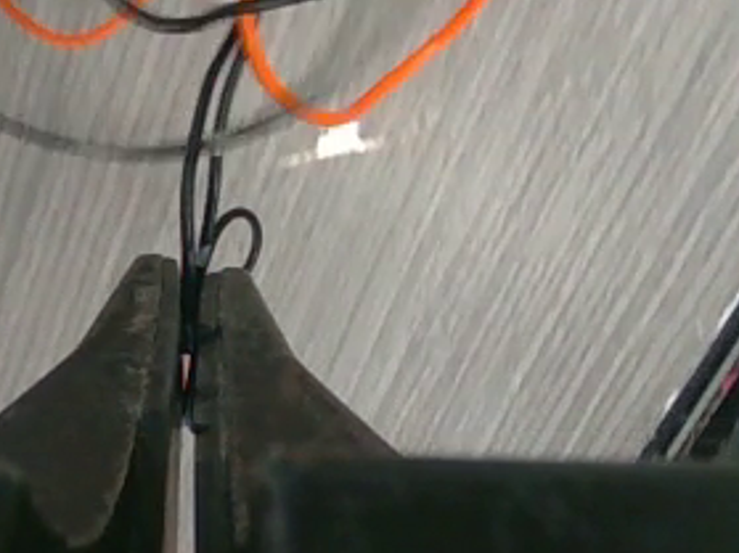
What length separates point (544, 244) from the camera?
270 millimetres

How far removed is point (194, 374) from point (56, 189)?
16.5cm

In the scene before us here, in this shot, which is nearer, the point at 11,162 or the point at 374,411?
the point at 11,162

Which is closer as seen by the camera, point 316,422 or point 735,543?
point 735,543

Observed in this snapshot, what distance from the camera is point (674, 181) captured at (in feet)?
0.86

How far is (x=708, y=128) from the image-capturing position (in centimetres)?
25.7

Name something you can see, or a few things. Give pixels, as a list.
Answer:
- black strand (202, 152)

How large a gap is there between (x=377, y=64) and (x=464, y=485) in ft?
0.71

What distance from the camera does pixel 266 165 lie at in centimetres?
25.7

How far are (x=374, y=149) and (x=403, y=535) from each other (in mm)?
224

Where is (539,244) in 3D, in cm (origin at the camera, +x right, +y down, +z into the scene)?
(3.7, -0.8, 27.0)

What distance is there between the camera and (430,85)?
0.25m

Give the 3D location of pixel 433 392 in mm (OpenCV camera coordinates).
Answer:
(14, 28, 289)

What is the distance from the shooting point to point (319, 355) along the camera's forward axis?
0.928 feet

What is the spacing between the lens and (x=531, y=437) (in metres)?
0.30

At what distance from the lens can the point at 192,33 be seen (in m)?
0.24

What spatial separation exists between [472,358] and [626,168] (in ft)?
0.19

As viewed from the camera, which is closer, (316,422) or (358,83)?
(316,422)
